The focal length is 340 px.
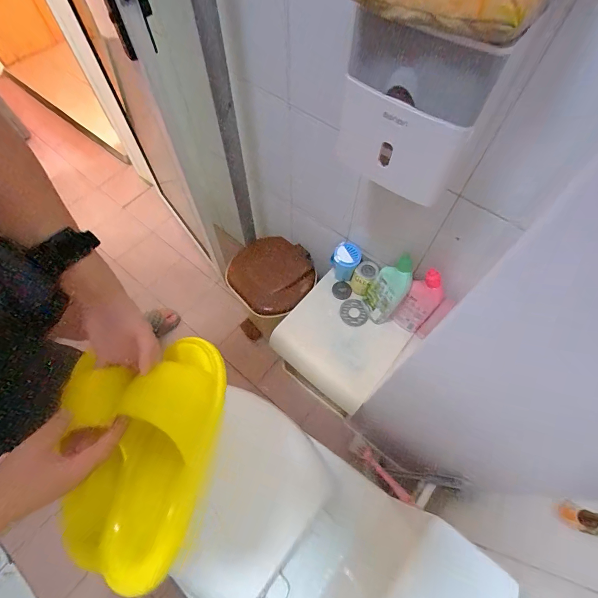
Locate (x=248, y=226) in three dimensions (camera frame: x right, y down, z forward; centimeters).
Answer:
(-15.3, -21.9, 102.3)

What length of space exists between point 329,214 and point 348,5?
53.4 cm

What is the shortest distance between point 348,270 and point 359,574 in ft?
2.277

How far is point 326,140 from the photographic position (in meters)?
0.705

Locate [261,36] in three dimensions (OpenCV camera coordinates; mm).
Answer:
(-71, -501, 647)

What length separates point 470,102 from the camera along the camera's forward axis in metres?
0.380

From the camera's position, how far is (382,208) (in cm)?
74.7

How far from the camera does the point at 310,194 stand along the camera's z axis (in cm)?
89.1

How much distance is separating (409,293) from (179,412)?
0.592 m

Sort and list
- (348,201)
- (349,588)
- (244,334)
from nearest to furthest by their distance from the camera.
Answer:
1. (349,588)
2. (348,201)
3. (244,334)

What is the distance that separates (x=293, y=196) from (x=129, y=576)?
841mm

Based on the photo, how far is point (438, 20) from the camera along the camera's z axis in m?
0.323

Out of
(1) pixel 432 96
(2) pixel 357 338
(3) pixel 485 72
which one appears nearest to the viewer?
(3) pixel 485 72

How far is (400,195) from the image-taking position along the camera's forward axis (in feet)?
2.192

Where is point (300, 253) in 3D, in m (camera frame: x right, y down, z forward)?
(0.005, -0.143, 1.058)

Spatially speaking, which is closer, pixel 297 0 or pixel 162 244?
pixel 297 0

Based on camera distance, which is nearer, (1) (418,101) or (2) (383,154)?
(1) (418,101)

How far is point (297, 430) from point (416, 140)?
0.608 m

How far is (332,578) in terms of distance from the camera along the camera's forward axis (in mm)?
648

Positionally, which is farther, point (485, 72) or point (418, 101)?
point (418, 101)

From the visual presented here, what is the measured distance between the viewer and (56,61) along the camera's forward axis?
181.1 centimetres

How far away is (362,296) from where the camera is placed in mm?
930

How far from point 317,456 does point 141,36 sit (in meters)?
0.859
